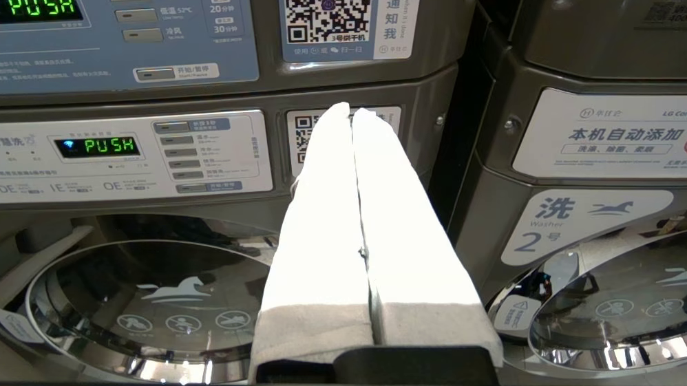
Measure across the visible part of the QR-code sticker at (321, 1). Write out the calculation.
Real size ~ 6.1 cm
Edge pixels: (285, 3), (372, 0)
Size in pixels = sqrt((372 - 285)**2 + (3 - 0)**2) = 87 px
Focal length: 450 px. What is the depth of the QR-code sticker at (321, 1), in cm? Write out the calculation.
Distance from the camera = focal length * real size / size in pixels = 450 * 6.1 / 87 = 31.6 cm
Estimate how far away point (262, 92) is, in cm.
36.4
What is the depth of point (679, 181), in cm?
44.7
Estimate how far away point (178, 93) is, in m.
0.35
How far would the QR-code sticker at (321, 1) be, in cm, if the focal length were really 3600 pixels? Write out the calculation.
Distance from the camera = focal length * real size / size in pixels = 3600 * 6.1 / 87 = 252.4 cm
